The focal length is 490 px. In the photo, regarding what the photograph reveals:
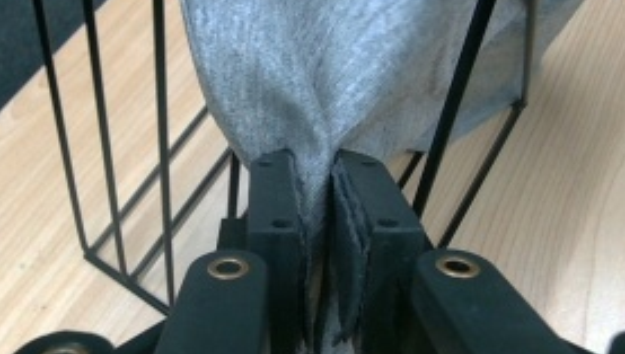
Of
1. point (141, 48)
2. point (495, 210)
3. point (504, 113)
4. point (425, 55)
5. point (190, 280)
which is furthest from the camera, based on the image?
point (141, 48)

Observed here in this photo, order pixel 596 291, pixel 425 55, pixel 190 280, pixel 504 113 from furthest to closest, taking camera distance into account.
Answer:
pixel 504 113 > pixel 596 291 > pixel 425 55 > pixel 190 280

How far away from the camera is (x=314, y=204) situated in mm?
107

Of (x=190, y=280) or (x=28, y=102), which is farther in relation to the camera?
(x=28, y=102)

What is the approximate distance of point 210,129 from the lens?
290mm

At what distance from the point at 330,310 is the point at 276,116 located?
0.04 m

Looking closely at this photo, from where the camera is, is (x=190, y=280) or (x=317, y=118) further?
(x=317, y=118)

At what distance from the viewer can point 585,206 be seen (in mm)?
242

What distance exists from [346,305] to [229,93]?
0.186 ft

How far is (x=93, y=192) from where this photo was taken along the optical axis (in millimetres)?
276

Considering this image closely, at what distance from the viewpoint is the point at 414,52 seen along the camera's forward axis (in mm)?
130

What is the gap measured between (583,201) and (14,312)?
0.962 ft

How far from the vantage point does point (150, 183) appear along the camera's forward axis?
27.6cm

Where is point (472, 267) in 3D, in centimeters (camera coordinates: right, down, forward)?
(2.4, 1.4, 7.5)

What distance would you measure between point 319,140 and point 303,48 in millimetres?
24

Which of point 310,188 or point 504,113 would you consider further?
point 504,113

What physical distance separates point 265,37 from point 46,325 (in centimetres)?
20.9

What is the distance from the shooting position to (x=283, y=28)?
0.12 m

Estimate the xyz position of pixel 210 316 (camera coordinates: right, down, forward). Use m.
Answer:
(-0.014, 0.019, 0.064)

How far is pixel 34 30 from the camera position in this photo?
127.0 cm

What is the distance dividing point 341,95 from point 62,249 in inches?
8.38

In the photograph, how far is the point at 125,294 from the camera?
0.800 feet

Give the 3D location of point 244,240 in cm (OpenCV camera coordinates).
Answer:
(-1.3, 1.2, 9.0)
